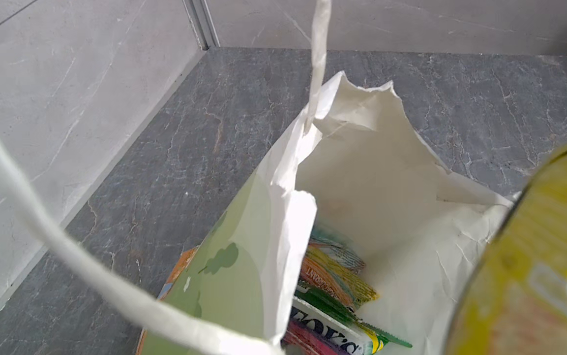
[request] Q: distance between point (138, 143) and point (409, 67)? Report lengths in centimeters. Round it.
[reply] 49 cm
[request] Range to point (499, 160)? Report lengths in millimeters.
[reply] 429 mm
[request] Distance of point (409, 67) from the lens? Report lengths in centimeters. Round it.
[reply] 58 cm
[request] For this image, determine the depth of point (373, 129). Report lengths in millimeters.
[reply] 178 mm
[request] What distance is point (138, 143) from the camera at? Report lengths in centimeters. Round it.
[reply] 58 cm
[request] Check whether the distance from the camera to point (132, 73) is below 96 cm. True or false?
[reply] true
